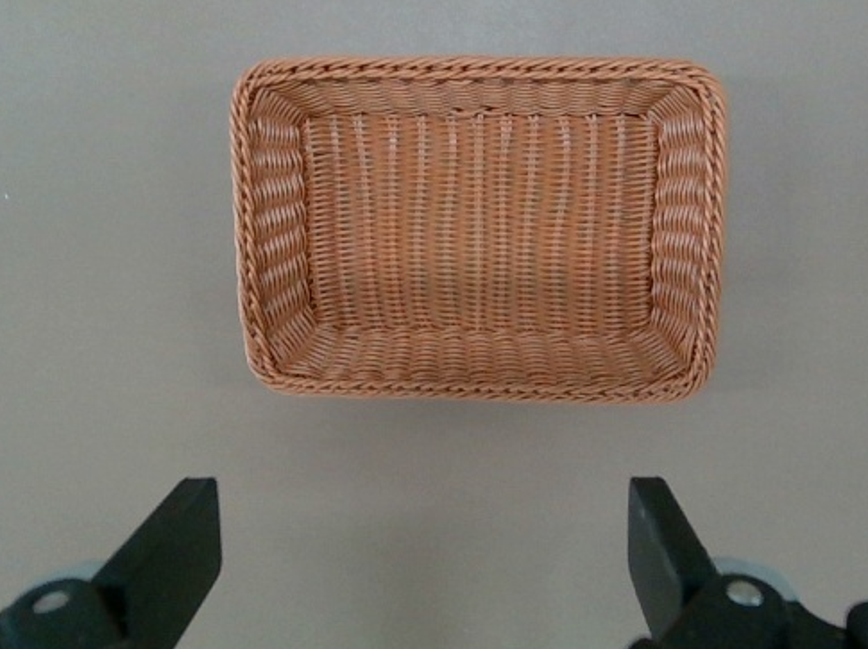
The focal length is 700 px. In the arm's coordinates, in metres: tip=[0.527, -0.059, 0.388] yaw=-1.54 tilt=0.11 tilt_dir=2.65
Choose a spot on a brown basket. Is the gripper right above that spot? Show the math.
Brown basket: pixel (489, 227)
Spot straight below the gripper: (483, 218)
Error right in the picture ≈ 0.005 m
Error up in the picture ≈ -0.008 m
Picture right, in the arm's axes = (cos(yaw), sin(yaw)) = (cos(-1.54), sin(-1.54)) = (0.031, -1.000)
Picture up, in the arm's axes = (-sin(yaw), cos(yaw)) = (1.000, 0.031)
Move = error right · picture right + error up · picture up = 0.005 · (0.031, -1.000) + (-0.008) · (1.000, 0.031) = (-0.008, -0.005) m
New position = tip + move = (0.527, -0.059) + (-0.008, -0.005) = (0.519, -0.064) m
Distance to move = √((-0.008)² + (-0.005)²) = 0.009 m
Lined up (within 0.02 m)? 0.009 < 0.02, so yes
